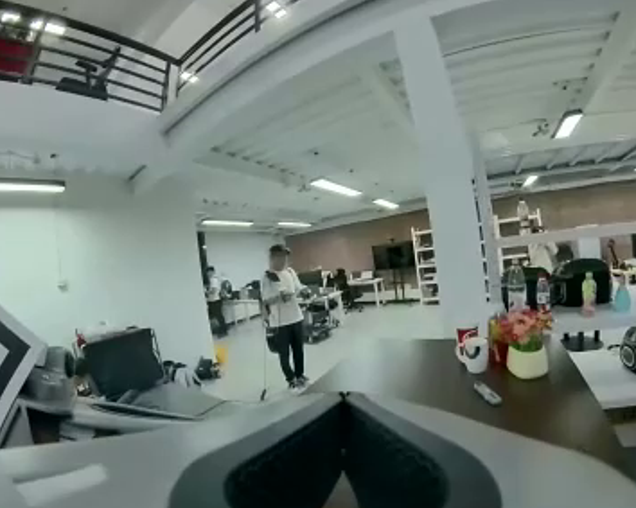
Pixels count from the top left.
Question: Who is nearer to the camera, point <331, 112> or point <473, 270>?
Answer: point <473, 270>

Question: I want to know how far point <232, 74> is from the camera. I need it in meters.
Answer: about 1.72m

Question: Report the depth value at point <196, 85>. I need it in meters.
Answer: about 1.90m

Question: which one closer to camera, point <320, 63> or point <433, 137>?
Answer: point <433, 137>

